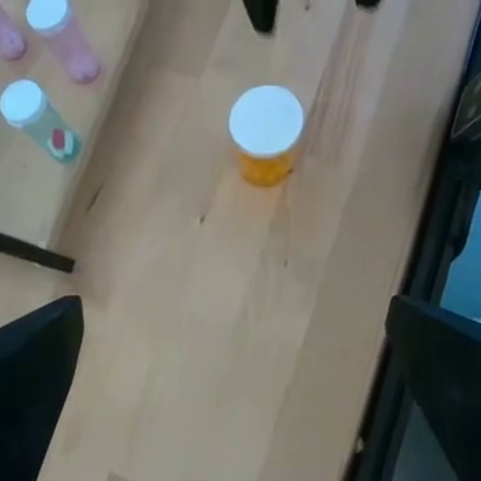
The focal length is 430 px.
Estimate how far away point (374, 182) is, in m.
0.318
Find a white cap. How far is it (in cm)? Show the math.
Position in the image: (266, 114)
Endpoints: (229, 121), (303, 121)
Size in the image = 303 − 229 = 74 px
Physical size ≈ 4.5 cm
Distance = focal length × physical size ÷ size in the image = 430 × 4.5 ÷ 74 = 26.1 cm
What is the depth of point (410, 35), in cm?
34.0
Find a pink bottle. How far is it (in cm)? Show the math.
Position in the image: (59, 27)
Endpoints: (48, 47), (80, 30)
Size in the image = √((80 − 48)² + (47 − 30)²) = 36 px
Physical size ≈ 2.3 cm
Distance = focal length × physical size ÷ size in the image = 430 × 2.3 ÷ 36 = 27.5 cm
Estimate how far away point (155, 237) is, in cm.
33.1
